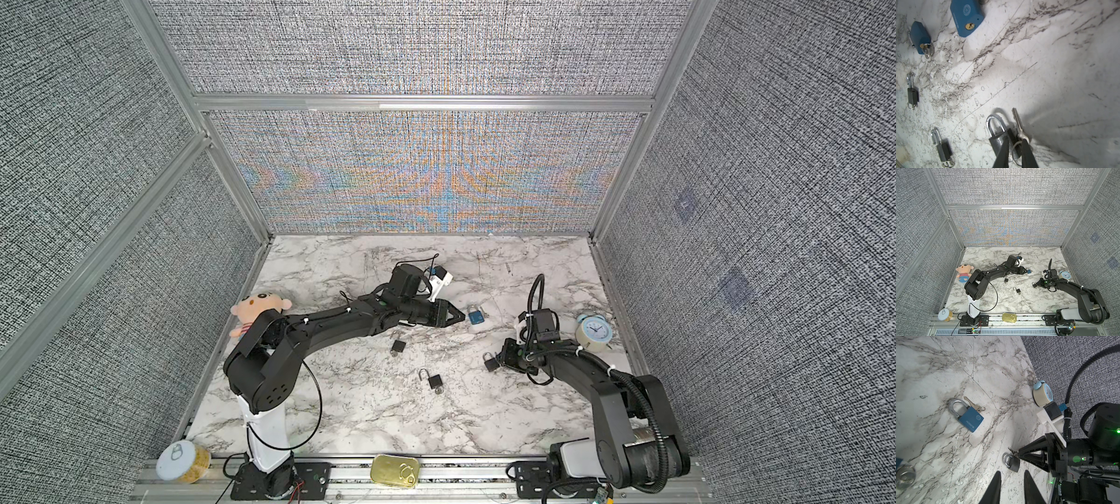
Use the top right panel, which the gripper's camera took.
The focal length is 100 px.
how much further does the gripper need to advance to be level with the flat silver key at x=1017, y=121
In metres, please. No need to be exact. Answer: 0.02 metres.
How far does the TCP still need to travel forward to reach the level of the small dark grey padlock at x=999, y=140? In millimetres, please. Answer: 12 millimetres.
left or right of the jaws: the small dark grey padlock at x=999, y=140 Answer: Left.
